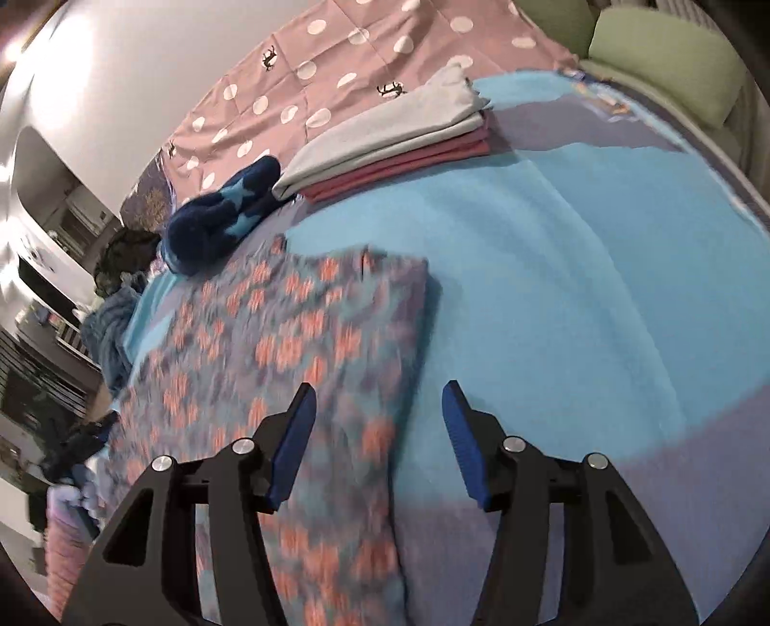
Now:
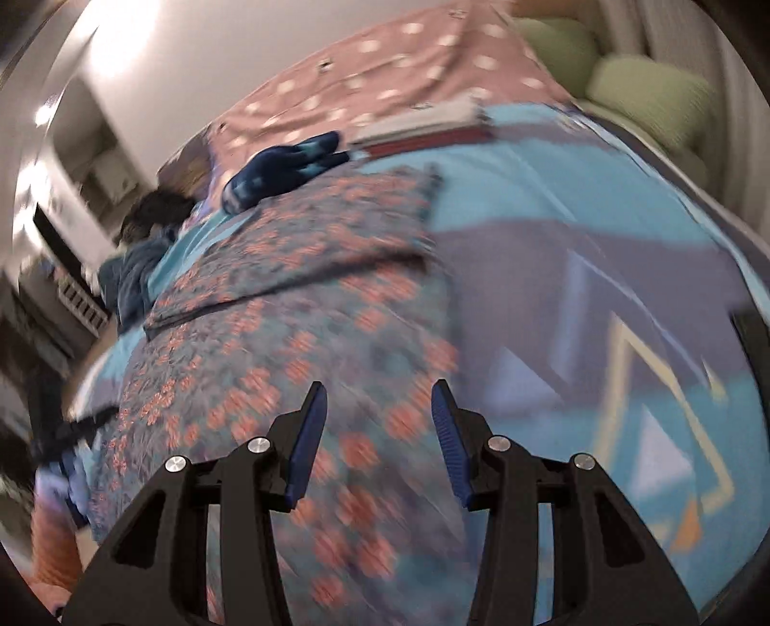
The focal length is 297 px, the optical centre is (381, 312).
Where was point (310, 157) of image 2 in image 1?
[238, 205]
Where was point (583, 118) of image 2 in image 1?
[607, 89]
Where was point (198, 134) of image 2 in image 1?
[152, 160]
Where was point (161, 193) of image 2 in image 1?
[126, 233]
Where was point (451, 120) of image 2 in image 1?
[433, 121]
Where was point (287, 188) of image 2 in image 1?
[215, 259]
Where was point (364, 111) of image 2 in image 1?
[320, 106]
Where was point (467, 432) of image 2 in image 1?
on the gripper
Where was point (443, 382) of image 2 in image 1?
on the gripper
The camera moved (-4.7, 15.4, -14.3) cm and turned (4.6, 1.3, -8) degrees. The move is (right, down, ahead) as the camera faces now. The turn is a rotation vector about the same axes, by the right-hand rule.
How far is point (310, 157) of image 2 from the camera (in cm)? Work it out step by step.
Match in image 1: (238, 205)
Lens distortion: too large to triangulate
Estimated depth ≈ 50.4 cm
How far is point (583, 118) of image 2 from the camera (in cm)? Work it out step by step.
Match in image 1: (607, 89)
Lens distortion: too large to triangulate
Estimated depth ≈ 44.4 cm
